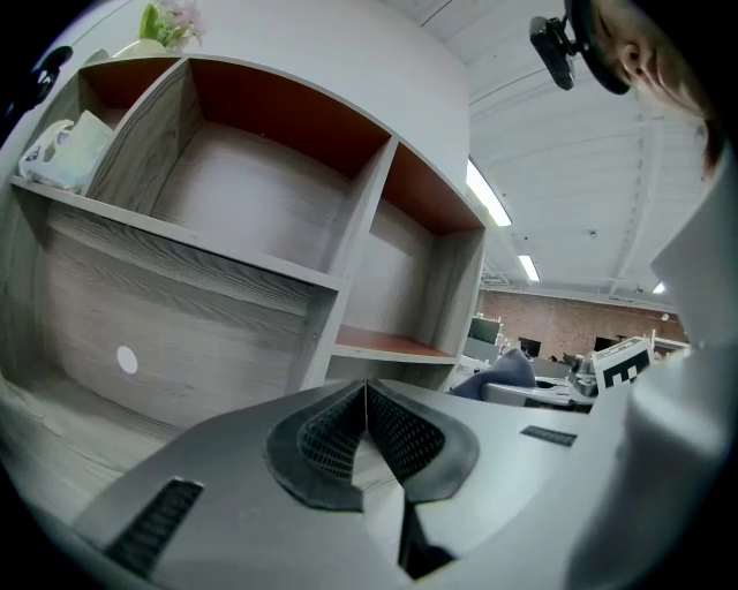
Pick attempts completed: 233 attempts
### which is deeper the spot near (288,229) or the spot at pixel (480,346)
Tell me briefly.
My answer is the spot at pixel (480,346).

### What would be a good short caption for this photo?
Gripper facing a wooden shelving unit in an office

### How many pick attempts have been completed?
233 pick attempts have been completed.

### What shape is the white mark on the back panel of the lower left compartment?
The white mark is a rounded oval.

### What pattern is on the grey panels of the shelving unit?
Wood grain

